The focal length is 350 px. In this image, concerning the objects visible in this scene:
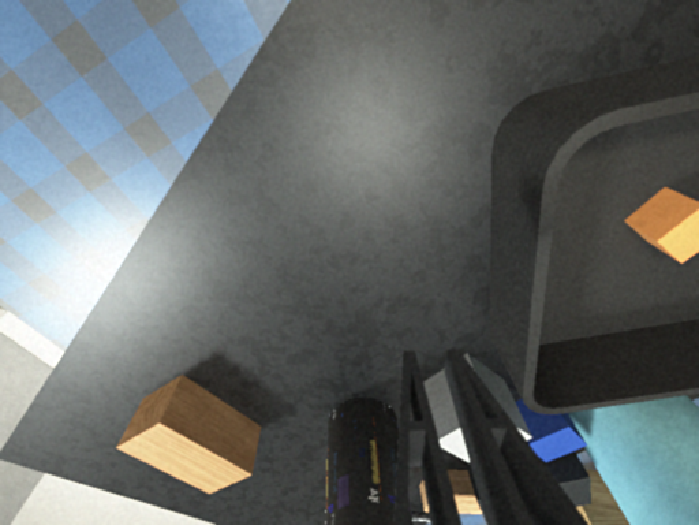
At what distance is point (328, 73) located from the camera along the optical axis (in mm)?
145

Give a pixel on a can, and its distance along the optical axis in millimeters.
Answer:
(362, 464), 215 millimeters

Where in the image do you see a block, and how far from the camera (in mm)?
(669, 223), 163 mm

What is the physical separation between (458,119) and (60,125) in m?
0.18

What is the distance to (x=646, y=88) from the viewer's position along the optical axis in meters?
0.12

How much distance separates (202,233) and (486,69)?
15.5cm

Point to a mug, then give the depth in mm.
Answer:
(647, 457), 213 mm

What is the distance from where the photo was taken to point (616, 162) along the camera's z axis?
16.5 centimetres

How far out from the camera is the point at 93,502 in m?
1.78

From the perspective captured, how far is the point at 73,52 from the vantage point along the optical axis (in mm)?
139

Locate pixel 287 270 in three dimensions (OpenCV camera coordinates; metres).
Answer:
(-0.035, 0.004, 0.197)

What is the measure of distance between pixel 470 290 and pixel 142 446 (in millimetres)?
230

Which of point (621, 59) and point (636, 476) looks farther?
point (636, 476)

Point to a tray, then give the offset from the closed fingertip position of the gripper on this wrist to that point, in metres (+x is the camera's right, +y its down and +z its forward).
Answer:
(597, 259), offset (0.113, -0.035, 0.080)

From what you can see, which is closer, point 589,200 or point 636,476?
point 589,200

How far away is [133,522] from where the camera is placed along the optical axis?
6.296ft

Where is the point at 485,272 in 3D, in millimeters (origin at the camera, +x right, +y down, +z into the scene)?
(79, 6, 202)

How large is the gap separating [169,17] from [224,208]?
79 millimetres

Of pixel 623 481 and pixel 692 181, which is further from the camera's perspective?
pixel 623 481

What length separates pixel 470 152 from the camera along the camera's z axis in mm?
164

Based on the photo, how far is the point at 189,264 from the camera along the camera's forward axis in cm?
19.3
